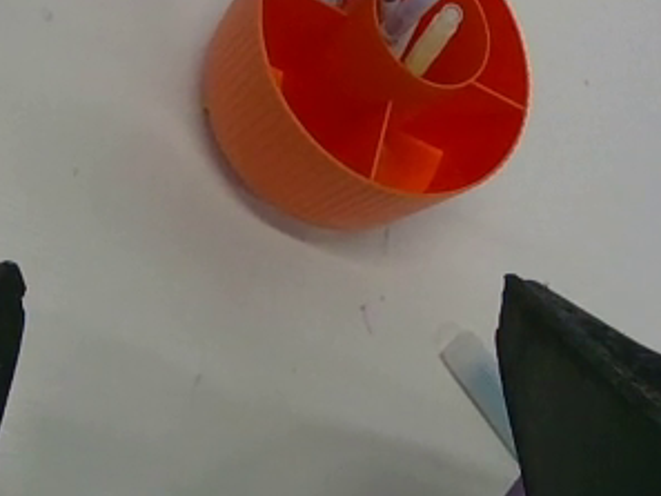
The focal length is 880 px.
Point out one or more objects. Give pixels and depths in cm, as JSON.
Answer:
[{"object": "orange organizer", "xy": [268, 130], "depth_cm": 39.0}]

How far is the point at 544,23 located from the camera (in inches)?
23.45

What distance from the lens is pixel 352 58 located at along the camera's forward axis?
1.285 ft

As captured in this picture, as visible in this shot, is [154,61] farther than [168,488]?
Yes

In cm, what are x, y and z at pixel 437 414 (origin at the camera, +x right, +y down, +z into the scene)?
(5.7, 9.0, 48.4)

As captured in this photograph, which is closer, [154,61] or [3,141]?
[3,141]

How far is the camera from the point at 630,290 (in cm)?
57.6

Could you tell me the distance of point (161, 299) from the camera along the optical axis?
42.4 centimetres

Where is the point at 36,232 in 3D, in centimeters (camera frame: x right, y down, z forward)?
(-13.7, -0.7, 40.1)

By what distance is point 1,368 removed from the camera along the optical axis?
0.140 m

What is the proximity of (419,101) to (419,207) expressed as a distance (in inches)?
2.00

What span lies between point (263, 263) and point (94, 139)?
0.107 m

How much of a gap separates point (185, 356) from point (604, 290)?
28.2 cm

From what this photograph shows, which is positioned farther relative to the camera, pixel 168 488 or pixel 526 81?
pixel 526 81

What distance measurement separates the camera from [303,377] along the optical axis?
1.480 ft

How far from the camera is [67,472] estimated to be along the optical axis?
1.266ft

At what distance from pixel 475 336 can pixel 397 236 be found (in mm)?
72

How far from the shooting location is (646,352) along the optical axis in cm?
10.8
